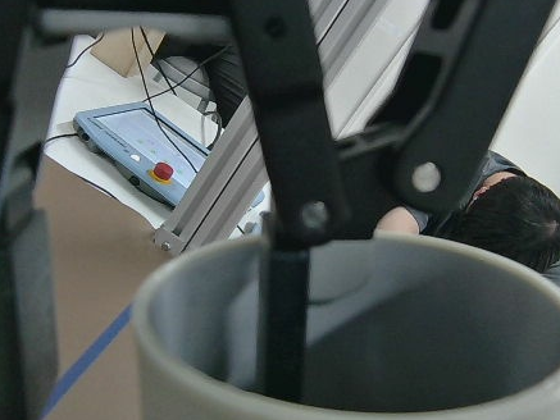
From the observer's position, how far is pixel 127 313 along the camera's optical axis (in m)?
0.526

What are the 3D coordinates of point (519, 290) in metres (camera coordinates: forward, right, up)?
(0.127, 0.051, -0.017)

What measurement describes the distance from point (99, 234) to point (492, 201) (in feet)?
2.744

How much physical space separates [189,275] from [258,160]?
17.65 inches

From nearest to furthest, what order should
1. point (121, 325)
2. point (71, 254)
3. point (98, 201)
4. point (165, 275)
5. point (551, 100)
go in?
point (165, 275), point (121, 325), point (71, 254), point (98, 201), point (551, 100)

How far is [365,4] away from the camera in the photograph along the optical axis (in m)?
0.508

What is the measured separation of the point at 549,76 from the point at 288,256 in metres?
2.474

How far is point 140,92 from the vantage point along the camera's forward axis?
121.3cm

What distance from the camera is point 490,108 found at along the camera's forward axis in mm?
103

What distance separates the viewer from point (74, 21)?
9.5cm

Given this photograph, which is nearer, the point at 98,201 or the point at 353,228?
the point at 353,228

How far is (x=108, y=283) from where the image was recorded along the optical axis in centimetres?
54.2

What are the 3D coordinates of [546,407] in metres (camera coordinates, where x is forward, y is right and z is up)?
(0.091, 0.040, -0.030)

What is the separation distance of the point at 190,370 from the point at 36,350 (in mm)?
46

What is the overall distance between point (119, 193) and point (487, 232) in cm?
71.1

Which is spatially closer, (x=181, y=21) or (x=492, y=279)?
(x=181, y=21)

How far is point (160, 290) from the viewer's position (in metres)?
0.118

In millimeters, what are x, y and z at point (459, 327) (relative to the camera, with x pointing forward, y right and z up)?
(140, 42, -27)

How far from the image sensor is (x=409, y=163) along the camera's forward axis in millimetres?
105

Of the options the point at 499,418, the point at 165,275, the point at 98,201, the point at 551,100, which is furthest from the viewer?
the point at 551,100

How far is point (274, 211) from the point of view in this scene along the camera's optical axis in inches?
3.94

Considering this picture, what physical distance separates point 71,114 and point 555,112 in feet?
6.500

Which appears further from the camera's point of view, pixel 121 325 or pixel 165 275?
pixel 121 325
